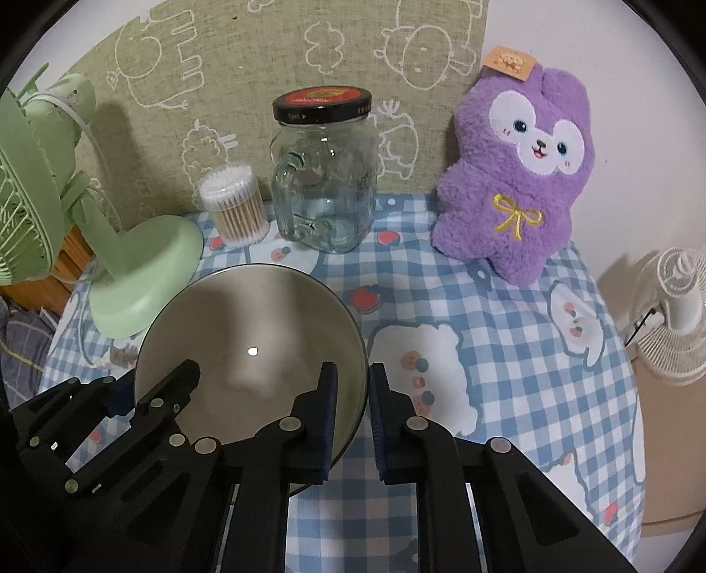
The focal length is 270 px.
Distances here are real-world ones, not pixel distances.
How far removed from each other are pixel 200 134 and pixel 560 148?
0.338 metres

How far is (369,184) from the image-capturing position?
0.211m

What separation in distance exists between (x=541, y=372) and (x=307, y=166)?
0.792 ft

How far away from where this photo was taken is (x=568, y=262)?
0.241 meters

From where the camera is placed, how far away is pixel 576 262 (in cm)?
24.1

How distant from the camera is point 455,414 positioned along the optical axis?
0.166 meters

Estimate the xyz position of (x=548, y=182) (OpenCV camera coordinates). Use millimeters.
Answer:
(153, -94, 154)

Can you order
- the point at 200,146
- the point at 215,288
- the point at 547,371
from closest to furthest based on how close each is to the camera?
1. the point at 215,288
2. the point at 547,371
3. the point at 200,146

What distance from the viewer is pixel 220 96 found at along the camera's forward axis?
0.184 m

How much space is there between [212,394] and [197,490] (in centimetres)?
11.4

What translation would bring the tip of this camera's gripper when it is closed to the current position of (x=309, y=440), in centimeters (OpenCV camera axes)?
(-1.3, 0.5, -5.6)

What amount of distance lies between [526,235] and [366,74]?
19.9 centimetres

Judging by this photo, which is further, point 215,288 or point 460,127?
point 460,127

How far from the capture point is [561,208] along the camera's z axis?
0.539 feet

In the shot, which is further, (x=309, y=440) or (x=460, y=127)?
(x=460, y=127)

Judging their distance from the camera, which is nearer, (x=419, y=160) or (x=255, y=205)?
(x=255, y=205)

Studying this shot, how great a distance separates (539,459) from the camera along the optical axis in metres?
0.140

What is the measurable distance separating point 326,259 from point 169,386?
172 millimetres

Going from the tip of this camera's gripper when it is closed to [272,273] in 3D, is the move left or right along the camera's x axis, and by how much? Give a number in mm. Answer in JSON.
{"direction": "left", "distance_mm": 47}

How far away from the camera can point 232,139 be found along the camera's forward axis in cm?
22.7

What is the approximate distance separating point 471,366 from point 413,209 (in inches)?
7.05

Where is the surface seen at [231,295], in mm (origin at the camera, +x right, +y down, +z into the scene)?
(-73, -4, 157)

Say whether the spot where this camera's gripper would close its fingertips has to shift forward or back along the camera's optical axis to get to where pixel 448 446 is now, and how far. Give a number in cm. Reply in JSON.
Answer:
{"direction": "back", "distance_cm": 6.4}

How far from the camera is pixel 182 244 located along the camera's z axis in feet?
0.797

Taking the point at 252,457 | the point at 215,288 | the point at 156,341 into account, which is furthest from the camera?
the point at 215,288

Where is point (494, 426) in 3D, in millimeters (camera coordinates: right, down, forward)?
(102, 88, 159)

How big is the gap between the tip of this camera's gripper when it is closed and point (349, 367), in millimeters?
6
